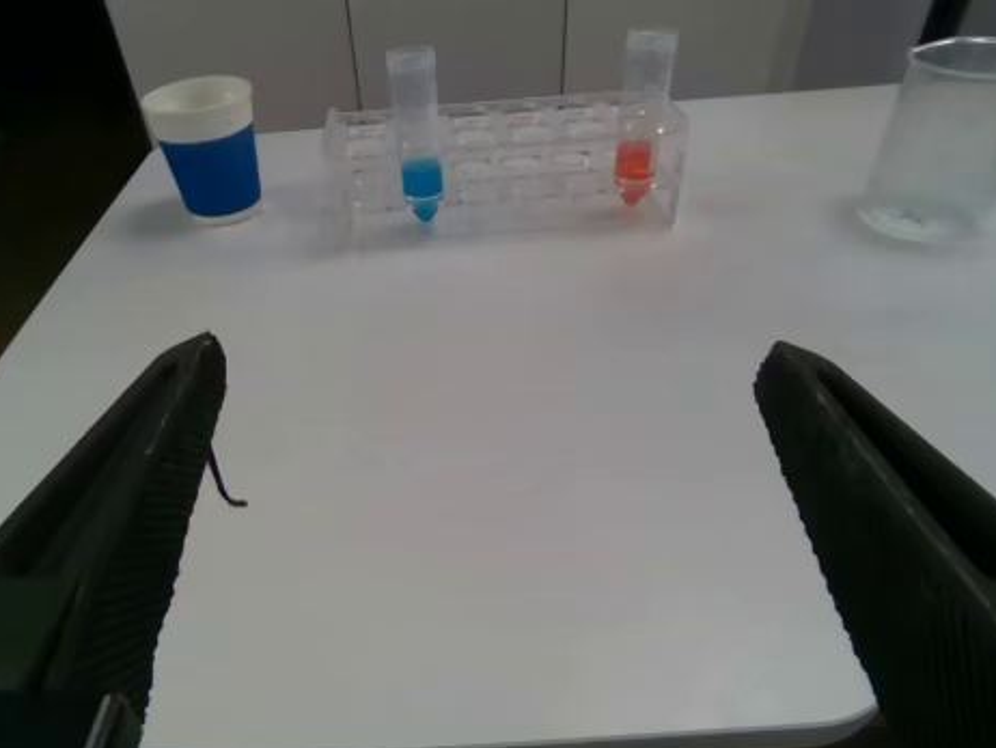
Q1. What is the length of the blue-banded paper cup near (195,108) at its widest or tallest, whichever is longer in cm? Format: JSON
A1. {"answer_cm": 10.5}

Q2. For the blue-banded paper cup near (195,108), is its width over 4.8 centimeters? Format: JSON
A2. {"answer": true}

